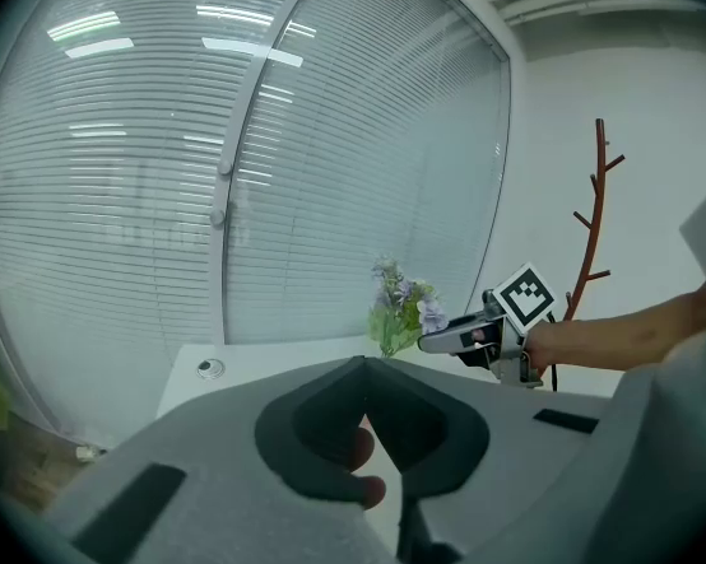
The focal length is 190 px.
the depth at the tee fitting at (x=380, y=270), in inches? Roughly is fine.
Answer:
not in view
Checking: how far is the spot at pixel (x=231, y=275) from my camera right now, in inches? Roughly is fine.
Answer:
17 inches
